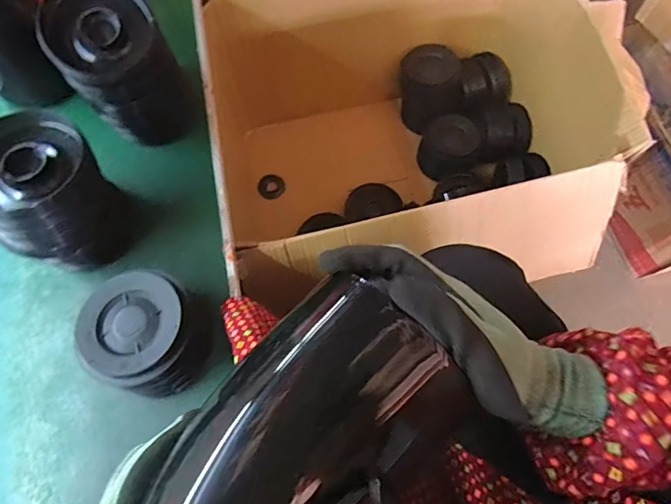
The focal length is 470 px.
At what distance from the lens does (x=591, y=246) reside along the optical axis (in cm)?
75.7

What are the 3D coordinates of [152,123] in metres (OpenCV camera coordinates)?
(-0.253, -0.177, 0.644)

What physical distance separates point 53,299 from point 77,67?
0.924 ft

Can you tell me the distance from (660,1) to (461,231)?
2.419ft

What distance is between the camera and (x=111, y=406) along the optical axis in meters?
0.533

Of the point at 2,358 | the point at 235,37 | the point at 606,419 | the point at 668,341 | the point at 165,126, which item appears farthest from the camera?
the point at 668,341

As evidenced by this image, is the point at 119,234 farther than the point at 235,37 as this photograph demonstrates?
No

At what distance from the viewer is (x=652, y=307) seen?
132.6 centimetres

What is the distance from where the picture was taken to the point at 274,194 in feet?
3.491

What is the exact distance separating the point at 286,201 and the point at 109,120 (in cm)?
48.9

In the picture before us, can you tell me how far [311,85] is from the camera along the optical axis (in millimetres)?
1050

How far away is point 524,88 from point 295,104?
0.493 metres

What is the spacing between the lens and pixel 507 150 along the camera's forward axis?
0.947 metres

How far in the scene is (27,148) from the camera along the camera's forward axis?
482 millimetres

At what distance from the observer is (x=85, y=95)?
0.581 metres

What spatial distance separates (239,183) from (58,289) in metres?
0.498

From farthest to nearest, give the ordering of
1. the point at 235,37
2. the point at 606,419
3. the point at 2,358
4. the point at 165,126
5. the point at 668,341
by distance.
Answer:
the point at 668,341, the point at 235,37, the point at 165,126, the point at 2,358, the point at 606,419

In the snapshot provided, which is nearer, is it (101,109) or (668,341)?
(101,109)

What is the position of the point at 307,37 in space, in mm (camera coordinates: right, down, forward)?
(-57, -436, 950)

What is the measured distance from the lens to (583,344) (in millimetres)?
308

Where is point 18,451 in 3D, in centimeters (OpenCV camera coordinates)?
(-35.3, 22.3, 52.1)

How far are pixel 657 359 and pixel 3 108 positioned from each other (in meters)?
0.864

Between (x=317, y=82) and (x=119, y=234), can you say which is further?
(x=317, y=82)
